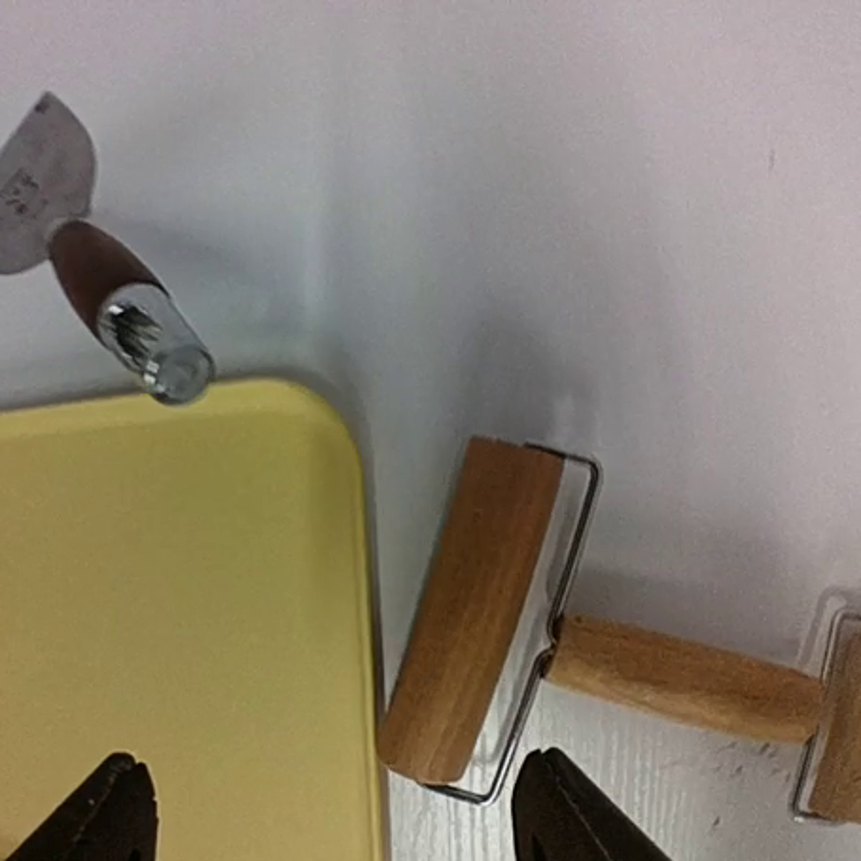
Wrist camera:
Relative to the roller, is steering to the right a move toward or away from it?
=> Toward
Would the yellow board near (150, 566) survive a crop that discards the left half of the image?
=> No
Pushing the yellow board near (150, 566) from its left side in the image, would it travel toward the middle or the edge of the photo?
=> The middle
